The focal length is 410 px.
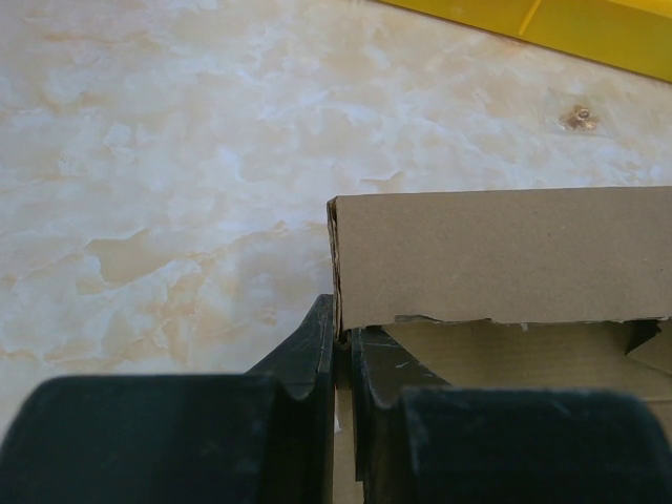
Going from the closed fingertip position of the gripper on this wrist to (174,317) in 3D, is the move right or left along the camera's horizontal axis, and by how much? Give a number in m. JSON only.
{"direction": "left", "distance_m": 0.082}

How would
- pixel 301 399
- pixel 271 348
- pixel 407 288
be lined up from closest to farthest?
pixel 301 399, pixel 407 288, pixel 271 348

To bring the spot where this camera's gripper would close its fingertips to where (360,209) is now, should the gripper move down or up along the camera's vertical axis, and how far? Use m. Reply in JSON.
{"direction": "up", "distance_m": 0.033}

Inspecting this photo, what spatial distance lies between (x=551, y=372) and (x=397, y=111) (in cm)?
18.1

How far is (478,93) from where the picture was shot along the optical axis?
288 mm

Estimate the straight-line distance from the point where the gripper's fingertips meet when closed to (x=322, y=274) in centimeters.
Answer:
6.9

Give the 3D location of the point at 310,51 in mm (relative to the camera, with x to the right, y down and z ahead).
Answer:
(-22, -140, 285)

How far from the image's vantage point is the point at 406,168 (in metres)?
0.25

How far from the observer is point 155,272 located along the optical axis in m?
0.21

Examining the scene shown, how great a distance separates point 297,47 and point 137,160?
0.14 m

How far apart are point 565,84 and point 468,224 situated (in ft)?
0.82

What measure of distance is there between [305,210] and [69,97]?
160 mm

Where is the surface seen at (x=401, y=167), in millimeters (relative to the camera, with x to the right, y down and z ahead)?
(37, -53, 253)

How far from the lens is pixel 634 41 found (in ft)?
0.96

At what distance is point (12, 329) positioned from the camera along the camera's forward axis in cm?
18.6

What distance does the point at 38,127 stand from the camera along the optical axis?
233mm

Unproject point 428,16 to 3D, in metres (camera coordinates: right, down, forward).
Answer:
(0.068, -0.185, 0.317)

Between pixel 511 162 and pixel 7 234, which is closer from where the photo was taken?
pixel 7 234

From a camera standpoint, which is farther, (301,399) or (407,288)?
(407,288)

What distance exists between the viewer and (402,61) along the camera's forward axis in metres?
0.29

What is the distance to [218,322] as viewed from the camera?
20.0 centimetres

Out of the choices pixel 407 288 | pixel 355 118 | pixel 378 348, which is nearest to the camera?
pixel 378 348

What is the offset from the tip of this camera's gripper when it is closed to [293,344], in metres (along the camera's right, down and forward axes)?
(-0.012, 0.003, -0.053)

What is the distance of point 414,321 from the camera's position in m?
0.11

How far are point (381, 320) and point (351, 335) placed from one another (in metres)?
0.01

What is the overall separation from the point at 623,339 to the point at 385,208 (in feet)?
0.48

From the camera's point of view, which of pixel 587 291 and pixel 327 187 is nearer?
pixel 587 291
